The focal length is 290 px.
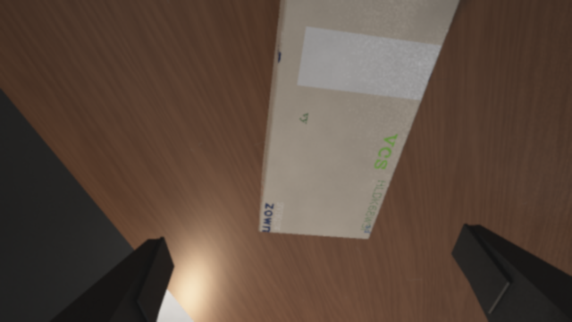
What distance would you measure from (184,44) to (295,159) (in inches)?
4.38

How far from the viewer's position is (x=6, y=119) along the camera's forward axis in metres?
0.499

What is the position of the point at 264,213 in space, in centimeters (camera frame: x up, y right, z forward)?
(-3.1, -1.3, 17.1)

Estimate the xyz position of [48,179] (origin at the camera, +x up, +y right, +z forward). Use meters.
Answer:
(-0.034, -0.443, 0.544)

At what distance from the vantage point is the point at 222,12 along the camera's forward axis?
0.183m

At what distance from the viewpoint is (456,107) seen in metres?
0.222

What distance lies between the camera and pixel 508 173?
255mm

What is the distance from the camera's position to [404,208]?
27.2 cm

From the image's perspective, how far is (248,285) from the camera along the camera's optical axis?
0.321 m

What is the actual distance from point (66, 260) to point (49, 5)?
52.1 centimetres

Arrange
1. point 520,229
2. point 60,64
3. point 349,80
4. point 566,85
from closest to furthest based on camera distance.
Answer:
point 349,80 < point 60,64 < point 566,85 < point 520,229

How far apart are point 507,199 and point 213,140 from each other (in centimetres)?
27.0

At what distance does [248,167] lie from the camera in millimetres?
242

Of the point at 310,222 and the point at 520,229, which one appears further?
the point at 520,229

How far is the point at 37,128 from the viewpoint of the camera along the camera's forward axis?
0.218 m

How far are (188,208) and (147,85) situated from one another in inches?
4.42

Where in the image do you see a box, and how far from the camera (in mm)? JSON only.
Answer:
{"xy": [343, 108], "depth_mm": 139}

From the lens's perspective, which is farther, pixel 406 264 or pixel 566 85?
pixel 406 264
